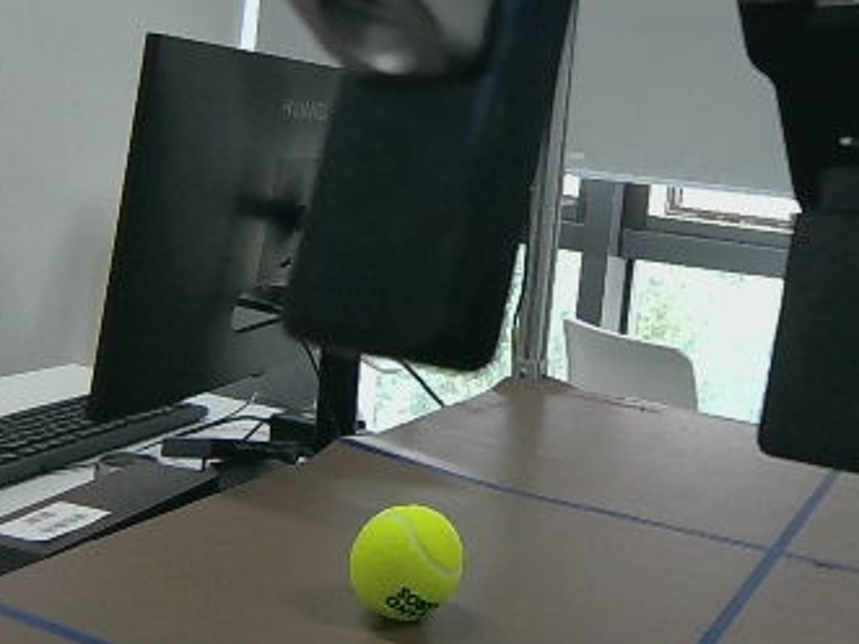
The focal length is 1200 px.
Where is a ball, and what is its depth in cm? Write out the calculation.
Pixel: (408, 549)
Endpoints: (365, 604), (447, 521)
Apparent size = √((447 − 365)² + (604 − 521)²) = 117 px
Real size ≈ 6.7 cm
Distance = focal length × real size / apparent size = 1200 × 6.7 / 117 = 68.7 cm
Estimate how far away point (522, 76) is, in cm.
12.8
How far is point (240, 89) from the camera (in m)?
1.10
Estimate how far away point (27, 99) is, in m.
2.27
